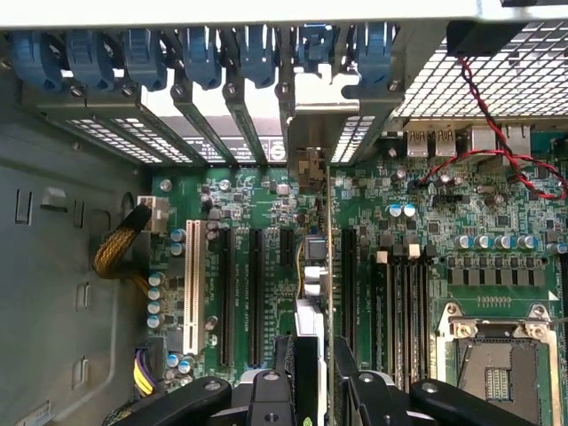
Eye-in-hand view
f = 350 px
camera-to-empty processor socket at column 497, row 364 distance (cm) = 22.3
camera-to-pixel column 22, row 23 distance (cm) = 9.4
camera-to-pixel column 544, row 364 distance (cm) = 22.3
